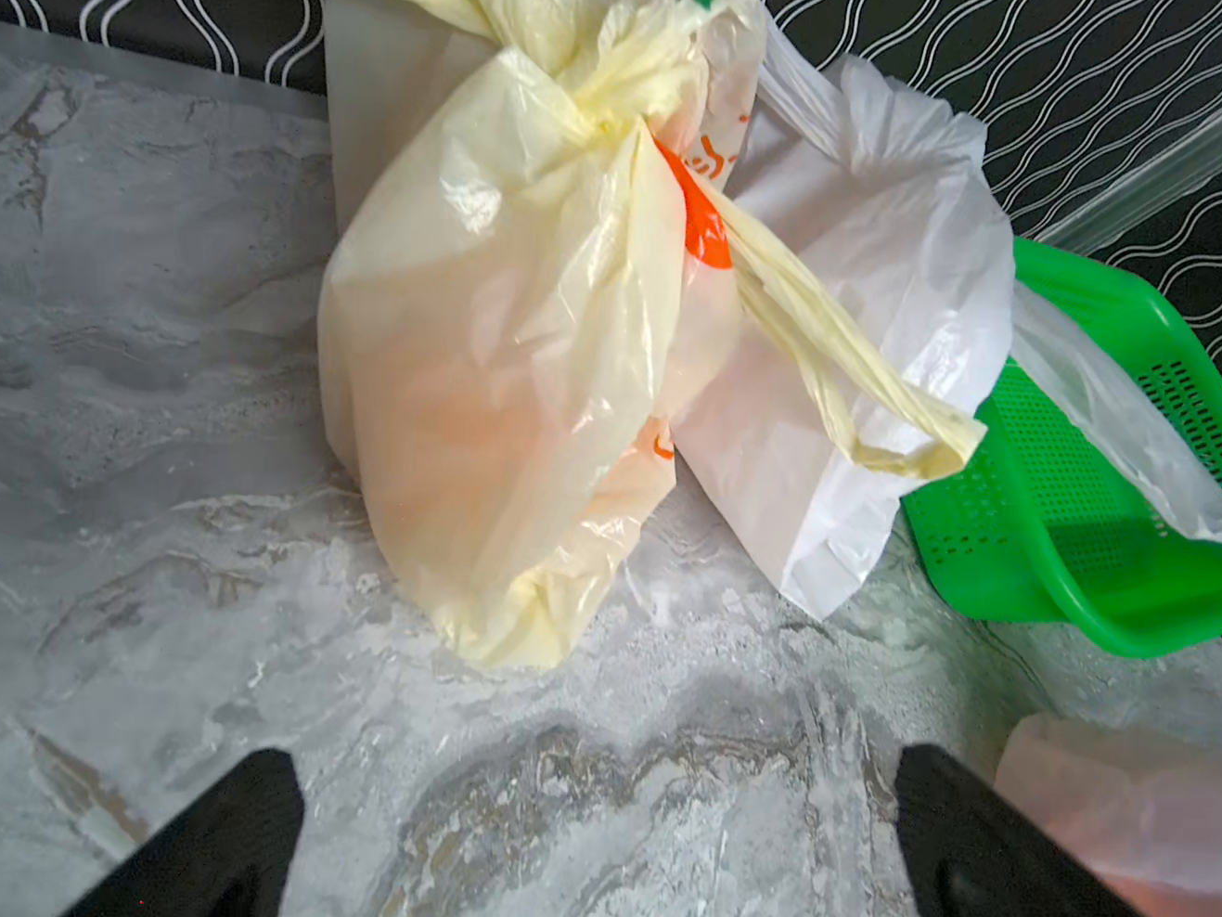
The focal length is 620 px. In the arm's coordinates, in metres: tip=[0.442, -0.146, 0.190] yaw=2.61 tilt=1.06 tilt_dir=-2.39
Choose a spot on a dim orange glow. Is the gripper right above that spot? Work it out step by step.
Dim orange glow: pixel (459, 419)
Spot straight below the gripper: (398, 806)
Offset right in the image ~ -0.017 m, ignoring height (the point only appears right of the landing spot because of the viewpoint)
Offset up in the image ~ 0.091 m
Image right, in the arm's axes = (cos(yaw), sin(yaw)) = (cos(2.61), sin(2.61)) = (-0.862, 0.507)
Image up, in the arm's axes = (-sin(yaw), cos(yaw)) = (-0.507, -0.862)
Move = offset right * image right + offset up * image up = -0.017 * (-0.862, 0.507) + 0.091 * (-0.507, -0.862) = (-0.031, -0.087) m
Target = tip + move = (0.442, -0.146) + (-0.031, -0.087) = (0.411, -0.233) m
Length of the move = sqrt((-0.031)**2 + (-0.087)**2) = 0.092 m
Lined up (within 0.02 m)? 0.092 >= 0.02, so no
